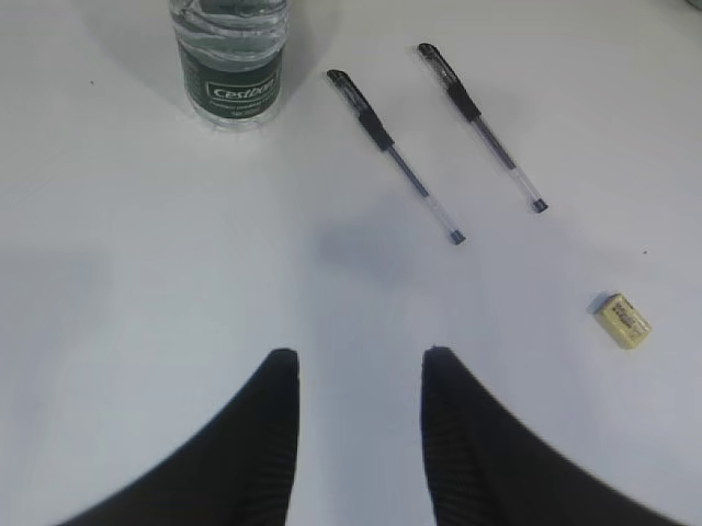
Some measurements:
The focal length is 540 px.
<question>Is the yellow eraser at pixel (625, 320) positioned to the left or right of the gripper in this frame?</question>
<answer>Right.</answer>
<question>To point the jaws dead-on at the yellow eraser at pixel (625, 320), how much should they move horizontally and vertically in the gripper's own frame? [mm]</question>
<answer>Right: 182 mm; down: 107 mm.</answer>
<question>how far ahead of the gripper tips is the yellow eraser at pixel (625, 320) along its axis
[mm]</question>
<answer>226 mm.</answer>
